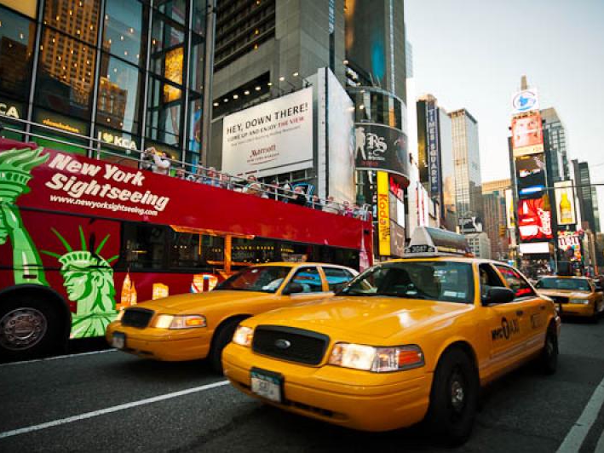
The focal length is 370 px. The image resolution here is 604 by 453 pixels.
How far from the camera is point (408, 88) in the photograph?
74.5 metres

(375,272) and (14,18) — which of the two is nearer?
(375,272)

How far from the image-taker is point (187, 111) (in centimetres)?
1760

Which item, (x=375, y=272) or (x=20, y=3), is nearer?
(x=375, y=272)

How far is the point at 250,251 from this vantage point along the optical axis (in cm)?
910

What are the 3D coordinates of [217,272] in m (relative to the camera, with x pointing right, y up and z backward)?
(-1.92, -1.04, -8.35)

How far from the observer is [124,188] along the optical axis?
7016 mm

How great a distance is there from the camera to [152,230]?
7376 millimetres

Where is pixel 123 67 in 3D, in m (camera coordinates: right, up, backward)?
(-7.35, 6.53, -15.04)

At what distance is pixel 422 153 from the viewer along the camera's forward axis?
78588 millimetres

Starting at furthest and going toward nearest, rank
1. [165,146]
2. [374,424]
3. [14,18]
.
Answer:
[165,146] → [14,18] → [374,424]

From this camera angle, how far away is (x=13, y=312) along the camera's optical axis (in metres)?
5.55

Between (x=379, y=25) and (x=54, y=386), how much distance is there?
6852 centimetres

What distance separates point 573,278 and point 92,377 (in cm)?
1456

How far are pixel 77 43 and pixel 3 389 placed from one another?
13660mm

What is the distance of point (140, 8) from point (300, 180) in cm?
1539

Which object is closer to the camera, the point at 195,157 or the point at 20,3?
the point at 20,3

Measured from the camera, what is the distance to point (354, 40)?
2532 inches

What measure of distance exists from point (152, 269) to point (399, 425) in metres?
6.01

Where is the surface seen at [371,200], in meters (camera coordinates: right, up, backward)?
(6.55, 2.44, -34.32)

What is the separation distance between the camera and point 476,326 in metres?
3.37

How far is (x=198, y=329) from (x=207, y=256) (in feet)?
12.4

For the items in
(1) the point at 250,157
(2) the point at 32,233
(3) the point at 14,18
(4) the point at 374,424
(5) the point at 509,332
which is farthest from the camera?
(1) the point at 250,157
